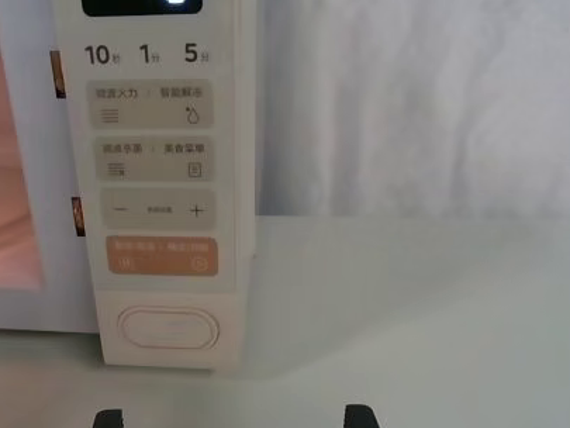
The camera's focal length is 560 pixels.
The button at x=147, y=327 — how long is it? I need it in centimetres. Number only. 5.6
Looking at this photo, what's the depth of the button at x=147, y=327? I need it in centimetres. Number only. 31.1
